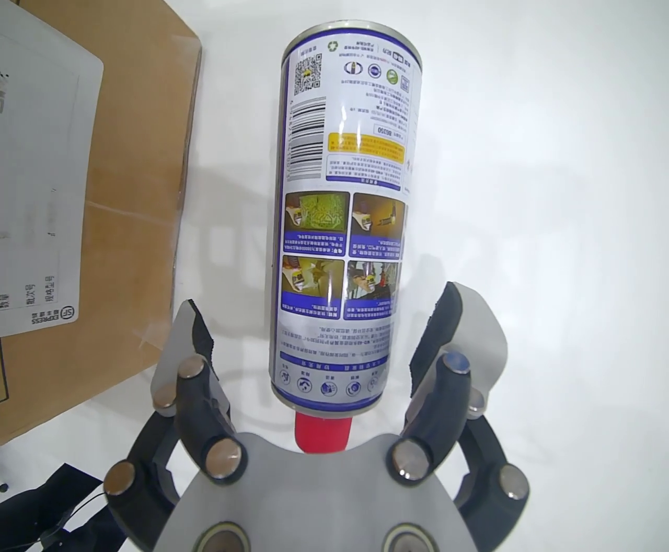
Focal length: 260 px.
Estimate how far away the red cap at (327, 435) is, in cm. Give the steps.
Real size ≈ 3.1 cm
Edge pixels: (294, 432), (349, 437)
Size in pixels = sqrt((349 - 294)^2 + (437 - 432)^2) = 55 px
Depth = focal length * real size / size in pixels = 260 * 3.1 / 55 = 14.7 cm
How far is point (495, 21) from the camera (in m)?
0.130
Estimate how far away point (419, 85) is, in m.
0.106
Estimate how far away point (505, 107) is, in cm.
13.6
